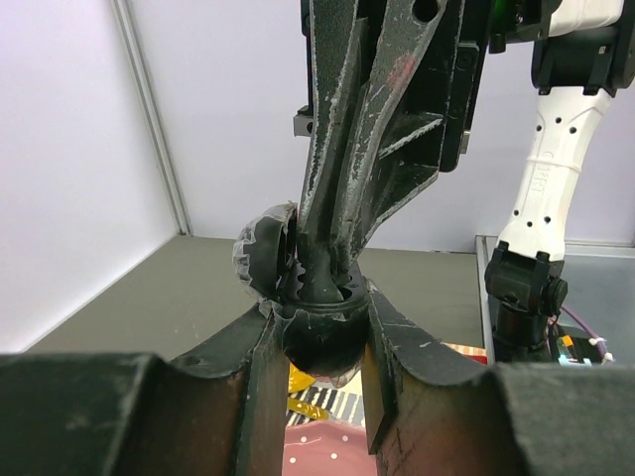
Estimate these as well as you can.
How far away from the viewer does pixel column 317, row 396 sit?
About 495 mm from the camera.
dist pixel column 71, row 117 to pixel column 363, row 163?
Roughly 811 mm.
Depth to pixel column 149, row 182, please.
It's roughly 922 mm from the lens.
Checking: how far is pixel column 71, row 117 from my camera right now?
Close to 725 mm.
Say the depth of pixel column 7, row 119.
Roughly 621 mm.
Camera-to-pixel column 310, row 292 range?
That's 100 mm.
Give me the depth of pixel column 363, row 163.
Depth: 110 mm.
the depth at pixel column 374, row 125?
Close to 110 mm.
